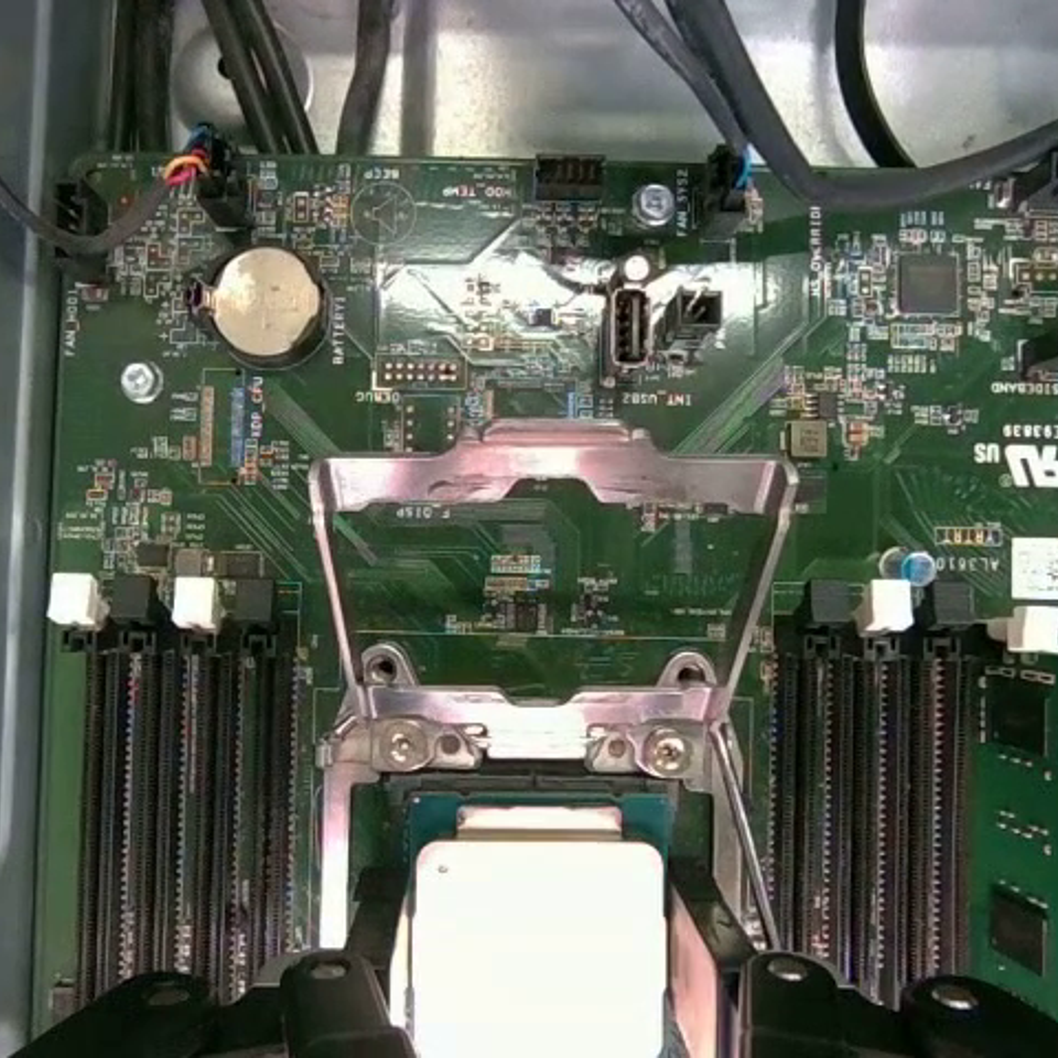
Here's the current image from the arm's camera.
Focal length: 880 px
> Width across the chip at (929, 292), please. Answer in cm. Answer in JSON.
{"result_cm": 1.1}
